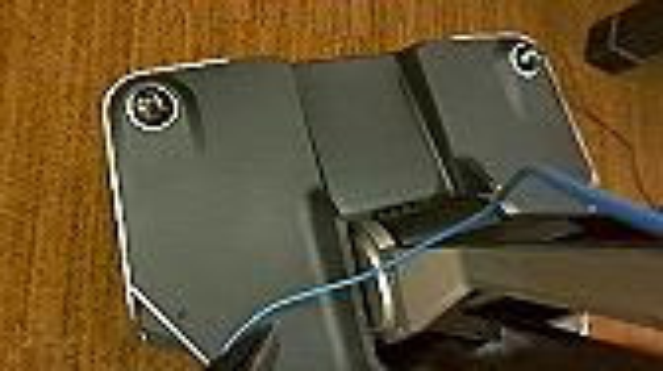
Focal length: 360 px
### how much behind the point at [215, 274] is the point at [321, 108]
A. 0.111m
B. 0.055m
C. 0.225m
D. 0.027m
A

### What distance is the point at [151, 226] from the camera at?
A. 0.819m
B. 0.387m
B

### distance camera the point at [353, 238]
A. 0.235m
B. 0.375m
B

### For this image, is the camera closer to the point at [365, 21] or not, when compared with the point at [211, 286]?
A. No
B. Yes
A

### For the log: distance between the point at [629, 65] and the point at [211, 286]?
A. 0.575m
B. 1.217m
B

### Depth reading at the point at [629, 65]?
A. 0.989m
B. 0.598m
A

